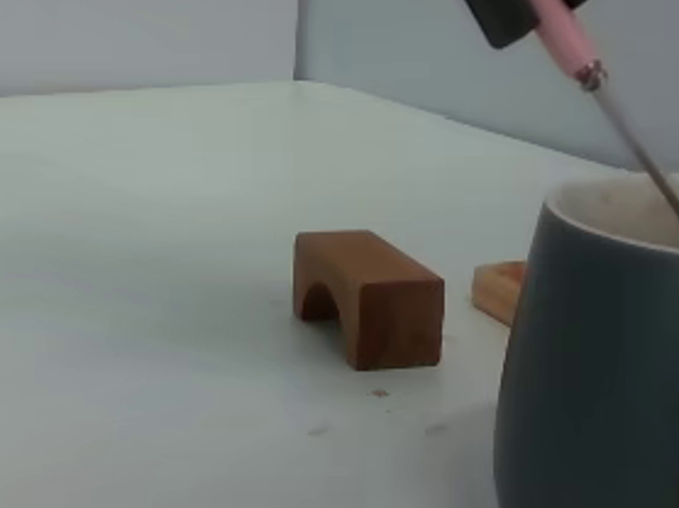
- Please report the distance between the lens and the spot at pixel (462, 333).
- Approximately 52 cm.
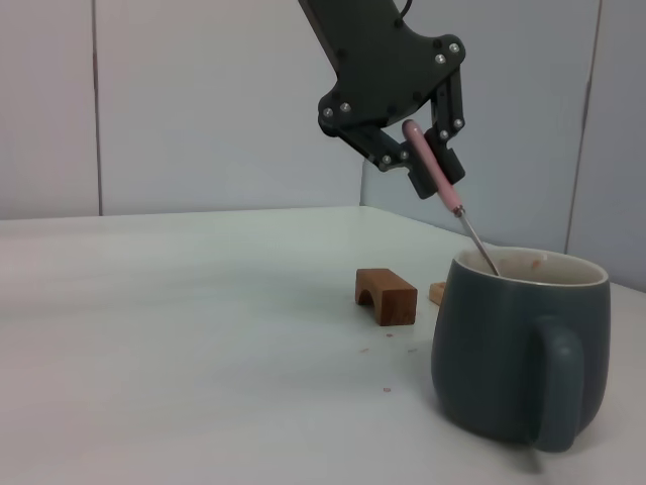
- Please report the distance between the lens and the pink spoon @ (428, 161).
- Approximately 35 cm.
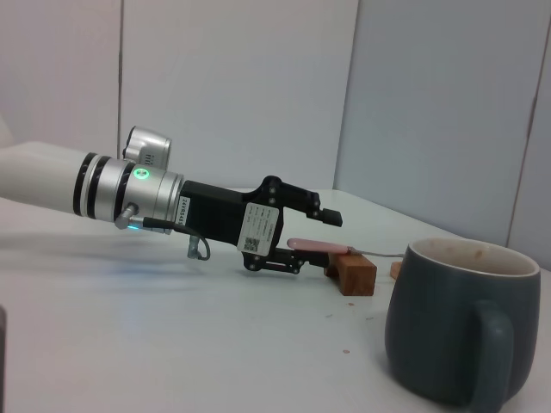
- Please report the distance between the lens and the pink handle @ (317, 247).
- Approximately 49 cm.
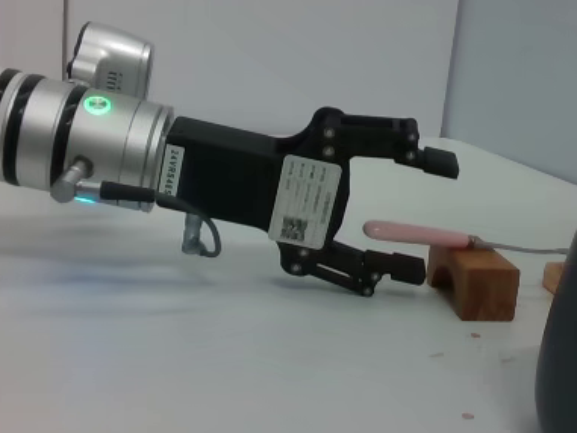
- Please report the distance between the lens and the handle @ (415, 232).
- Approximately 49 cm.
